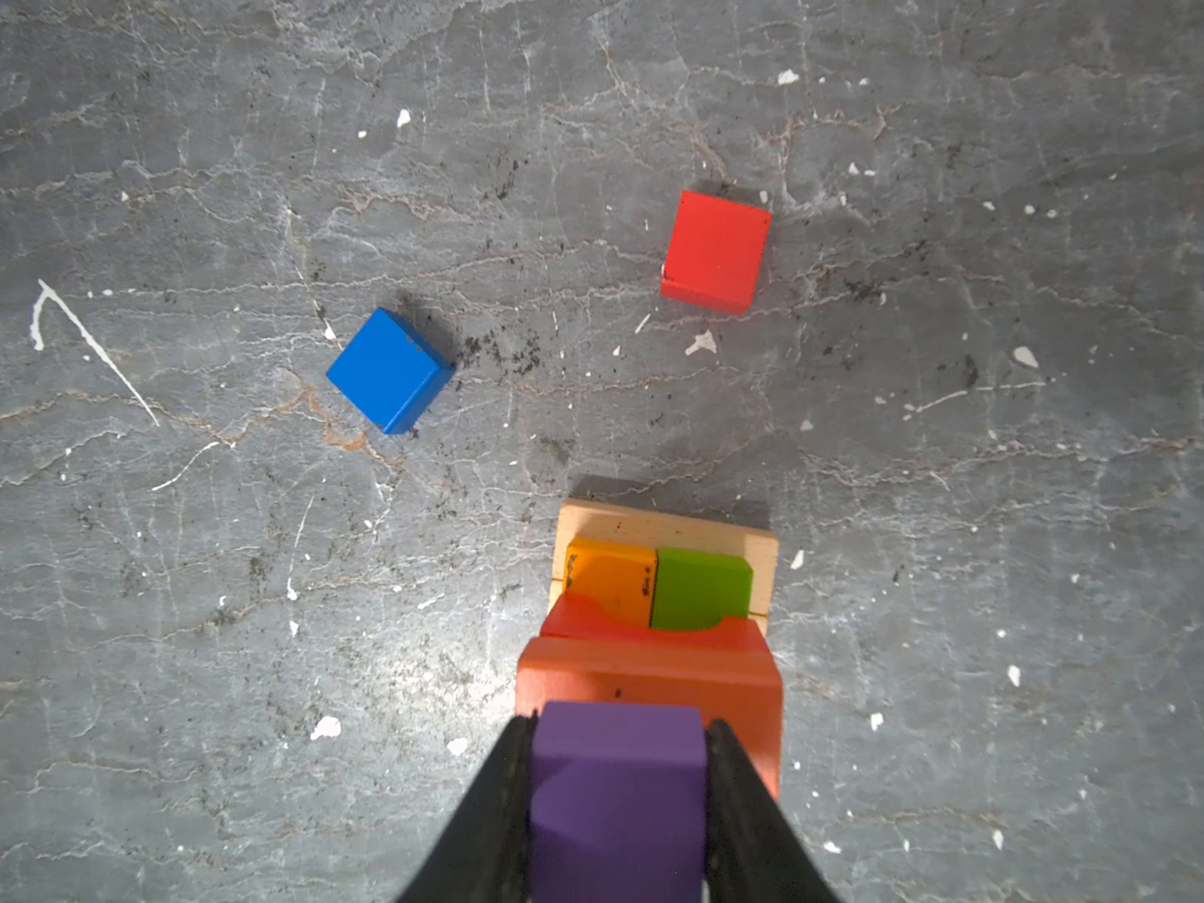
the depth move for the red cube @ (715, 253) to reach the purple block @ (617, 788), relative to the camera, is closer
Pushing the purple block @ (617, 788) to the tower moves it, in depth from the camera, farther
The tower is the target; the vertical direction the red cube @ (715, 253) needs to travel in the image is down.
